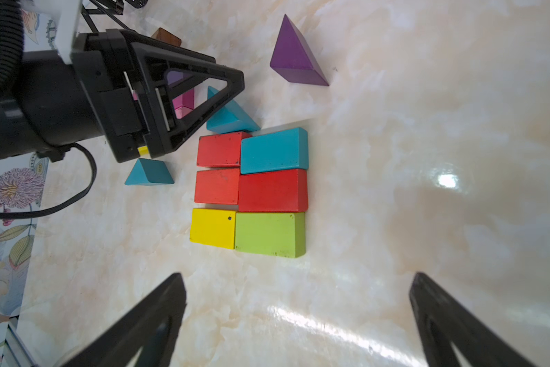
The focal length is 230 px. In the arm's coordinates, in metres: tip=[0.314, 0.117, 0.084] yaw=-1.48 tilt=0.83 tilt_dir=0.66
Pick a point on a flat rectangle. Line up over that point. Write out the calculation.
Flat rectangle: pixel (250, 191)
Spot straight below the gripper: (354, 258)
Error right in the picture ~ -0.083 m
Error up in the picture ~ 0.044 m
Picture right, in the arm's axes = (cos(yaw), sin(yaw)) = (cos(-1.48), sin(-1.48)) = (0.091, -0.996)
Picture up, in the arm's axes = (-sin(yaw), cos(yaw)) = (0.996, 0.091)
Move = error right * picture right + error up * picture up = -0.083 * (0.091, -0.996) + 0.044 * (0.996, 0.091) = (0.036, 0.087) m
Target = tip + move = (0.314, 0.117) + (0.036, 0.087) = (0.350, 0.204) m
Length of the move = sqrt(0.036**2 + 0.087**2) = 0.094 m
Lined up to begin with (within 0.02 m)? 0.094 >= 0.02, so no
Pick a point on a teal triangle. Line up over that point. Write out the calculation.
Teal triangle: pixel (232, 117)
Spot straight below the gripper: (354, 258)
Error right in the picture ~ -0.092 m
Error up in the picture ~ 0.102 m
Picture right, in the arm's axes = (cos(yaw), sin(yaw)) = (cos(-1.48), sin(-1.48)) = (0.091, -0.996)
Picture up, in the arm's axes = (-sin(yaw), cos(yaw)) = (0.996, 0.091)
Move = error right * picture right + error up * picture up = -0.092 * (0.091, -0.996) + 0.102 * (0.996, 0.091) = (0.093, 0.101) m
Target = tip + move = (0.314, 0.117) + (0.093, 0.101) = (0.407, 0.218) m
Length of the move = sqrt(0.093**2 + 0.101**2) = 0.137 m
Lined up to begin with (within 0.02 m)? 0.137 >= 0.02, so no
